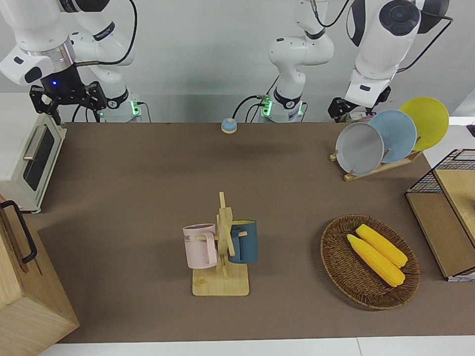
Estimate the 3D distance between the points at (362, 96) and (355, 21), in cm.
15.8
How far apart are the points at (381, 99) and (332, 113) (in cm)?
13.2
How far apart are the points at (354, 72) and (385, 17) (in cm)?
14.2
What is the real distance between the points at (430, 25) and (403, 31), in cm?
13.0
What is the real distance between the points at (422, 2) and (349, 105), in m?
0.253
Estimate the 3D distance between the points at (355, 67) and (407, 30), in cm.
13.7
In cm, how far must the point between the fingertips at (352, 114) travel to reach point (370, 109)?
4.8
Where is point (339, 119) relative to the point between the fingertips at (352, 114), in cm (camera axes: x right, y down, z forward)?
-4.6, 1.7, -2.1
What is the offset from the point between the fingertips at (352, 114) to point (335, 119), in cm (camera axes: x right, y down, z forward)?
-5.6, 1.8, -1.8
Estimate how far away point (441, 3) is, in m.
0.591
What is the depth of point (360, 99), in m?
0.678
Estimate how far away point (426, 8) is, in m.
0.601
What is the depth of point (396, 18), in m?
0.554
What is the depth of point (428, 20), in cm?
61.4
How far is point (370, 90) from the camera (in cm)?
67.3
